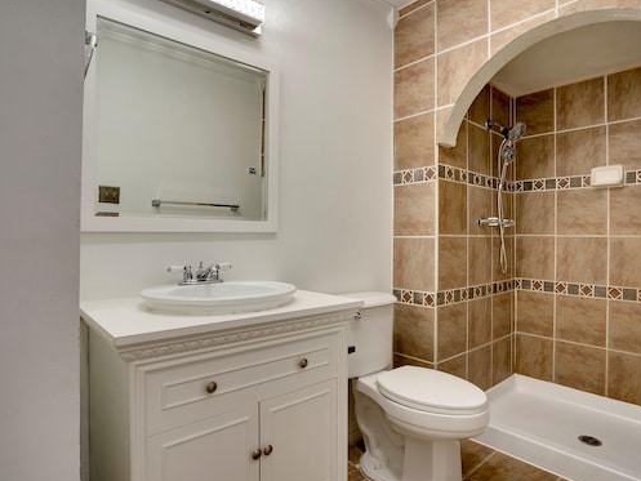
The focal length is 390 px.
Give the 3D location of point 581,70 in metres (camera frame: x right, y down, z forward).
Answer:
(1.67, -1.09, 2.37)

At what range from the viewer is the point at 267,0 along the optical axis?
1800 mm

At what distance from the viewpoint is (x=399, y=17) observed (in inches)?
91.3

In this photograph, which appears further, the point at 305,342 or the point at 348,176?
the point at 348,176

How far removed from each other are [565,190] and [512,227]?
43 cm

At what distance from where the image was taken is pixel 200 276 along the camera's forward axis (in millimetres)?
1563

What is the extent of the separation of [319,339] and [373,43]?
1738 millimetres

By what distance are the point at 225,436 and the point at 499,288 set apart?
2.09 meters

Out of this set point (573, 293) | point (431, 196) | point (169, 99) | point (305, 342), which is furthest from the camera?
point (573, 293)

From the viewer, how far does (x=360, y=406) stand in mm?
2031

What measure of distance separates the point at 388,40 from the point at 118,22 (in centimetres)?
149

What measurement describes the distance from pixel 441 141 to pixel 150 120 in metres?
1.40

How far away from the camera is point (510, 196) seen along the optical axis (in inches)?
109

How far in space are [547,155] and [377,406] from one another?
206 centimetres

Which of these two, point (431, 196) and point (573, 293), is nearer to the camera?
point (431, 196)

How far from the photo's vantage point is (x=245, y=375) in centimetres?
123

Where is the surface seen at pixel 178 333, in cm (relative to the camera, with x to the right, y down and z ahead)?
(-37, 24, 106)

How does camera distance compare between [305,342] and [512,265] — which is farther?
[512,265]

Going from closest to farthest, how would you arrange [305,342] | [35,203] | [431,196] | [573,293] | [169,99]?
[35,203] → [305,342] → [169,99] → [431,196] → [573,293]

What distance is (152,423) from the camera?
1.07 m

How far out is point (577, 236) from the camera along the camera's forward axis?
248 cm

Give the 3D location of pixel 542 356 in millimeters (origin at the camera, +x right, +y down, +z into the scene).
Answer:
(1557, 812, 2638)

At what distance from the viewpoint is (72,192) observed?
1.15 ft
